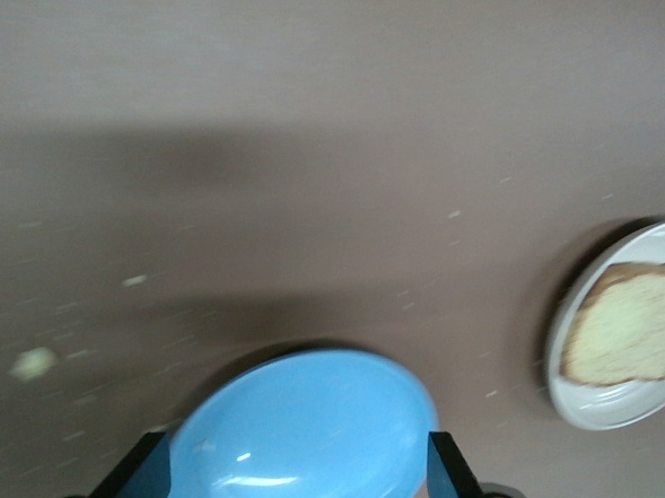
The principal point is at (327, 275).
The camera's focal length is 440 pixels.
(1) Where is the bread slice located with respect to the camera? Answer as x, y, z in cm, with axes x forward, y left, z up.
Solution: 36.7, -25.3, -5.1
